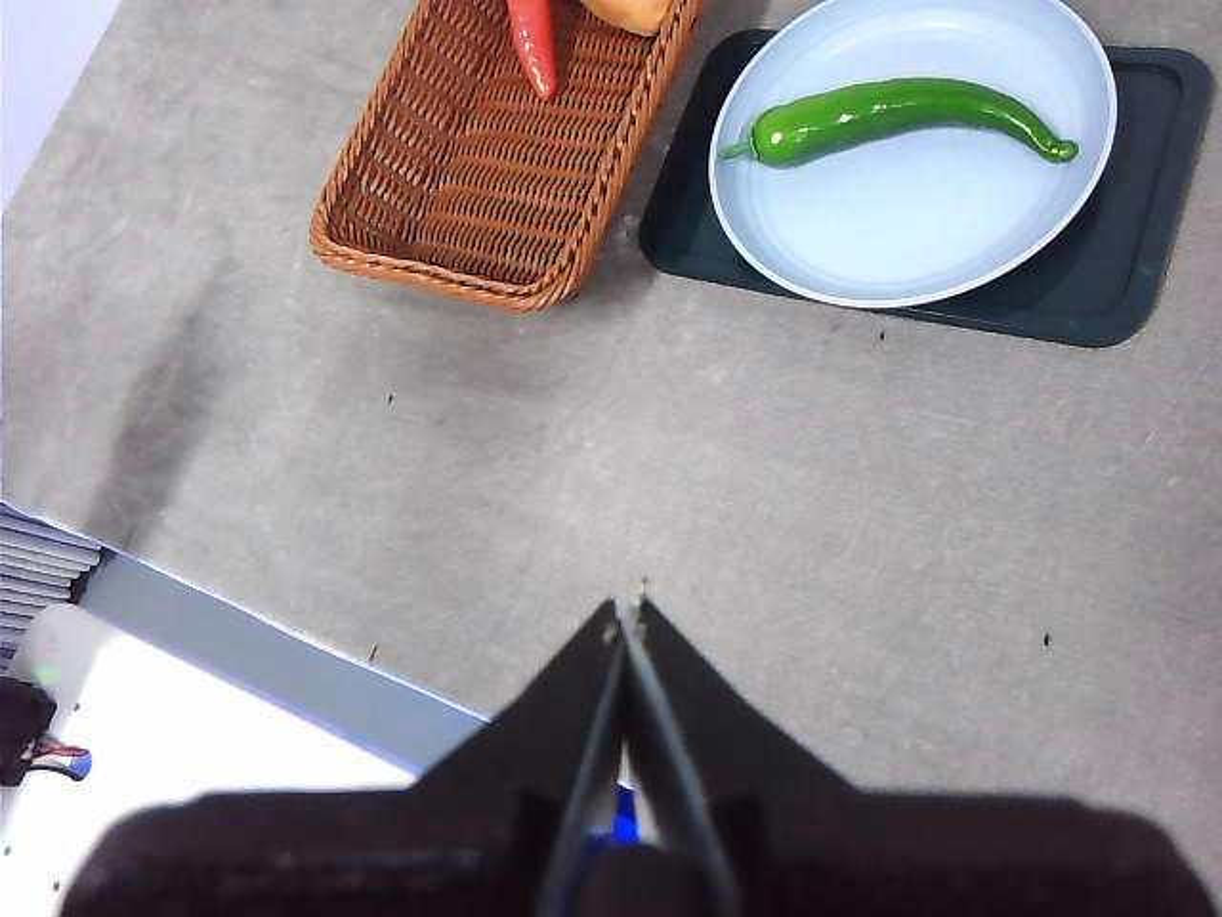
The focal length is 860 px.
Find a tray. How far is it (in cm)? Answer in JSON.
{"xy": [1089, 291], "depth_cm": 41.4}
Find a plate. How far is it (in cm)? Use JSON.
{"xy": [913, 218], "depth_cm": 45.6}
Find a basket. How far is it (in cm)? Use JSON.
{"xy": [472, 190], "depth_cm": 56.0}
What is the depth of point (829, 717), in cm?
39.7
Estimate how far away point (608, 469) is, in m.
0.477
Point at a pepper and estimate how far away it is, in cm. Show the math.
Position in the image: (816, 125)
Edges: (754, 122), (1039, 118)
Apparent span = √((1039 − 754)² + (122 − 118)²) = 285 px
True span ≈ 14.1 cm
Depth = focal length × true span ÷ apparent span = 860 × 14.1 ÷ 285 = 42.5 cm
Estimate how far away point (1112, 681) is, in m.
0.363
